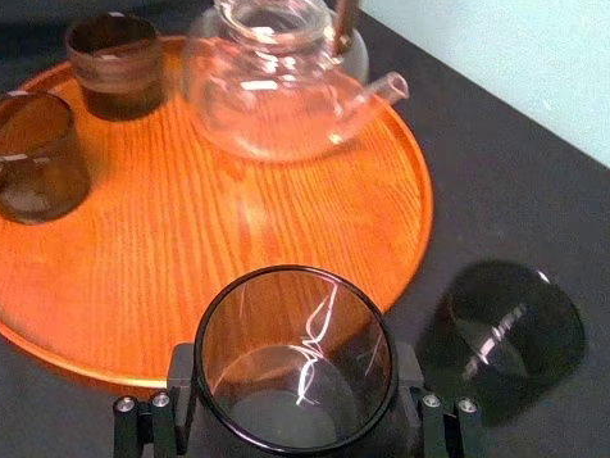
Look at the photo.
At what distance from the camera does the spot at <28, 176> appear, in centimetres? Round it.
29cm.

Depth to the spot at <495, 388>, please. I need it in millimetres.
244mm.

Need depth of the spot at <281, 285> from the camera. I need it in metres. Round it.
0.19m.

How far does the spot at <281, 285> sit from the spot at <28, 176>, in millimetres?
188mm.

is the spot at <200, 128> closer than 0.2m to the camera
No.

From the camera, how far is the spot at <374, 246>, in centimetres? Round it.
33cm.

